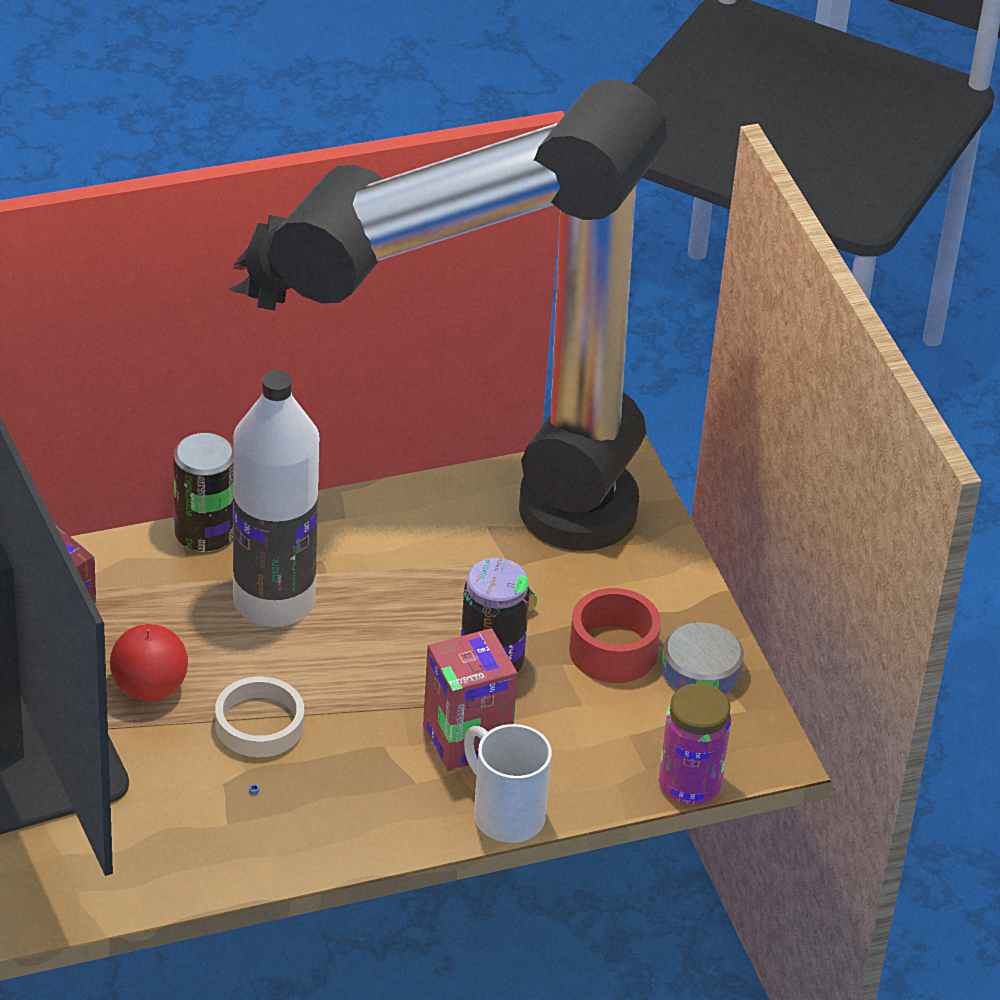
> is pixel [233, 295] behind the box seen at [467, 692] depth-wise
yep
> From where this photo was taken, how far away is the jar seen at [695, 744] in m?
approx. 3.47 m
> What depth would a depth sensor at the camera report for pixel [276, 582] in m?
approx. 3.64 m
